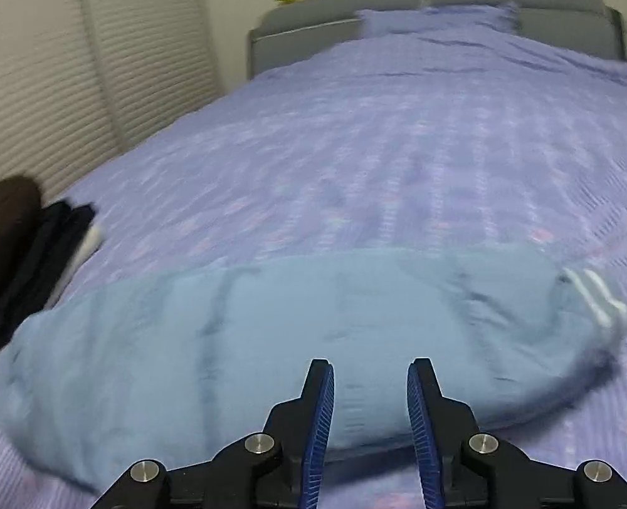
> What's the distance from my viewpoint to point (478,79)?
Maybe 914 mm.
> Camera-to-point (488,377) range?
Roughly 172 mm from the viewpoint.
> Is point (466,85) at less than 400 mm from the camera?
No
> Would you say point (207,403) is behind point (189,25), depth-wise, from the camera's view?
No
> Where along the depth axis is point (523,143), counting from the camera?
The depth is 496 mm.
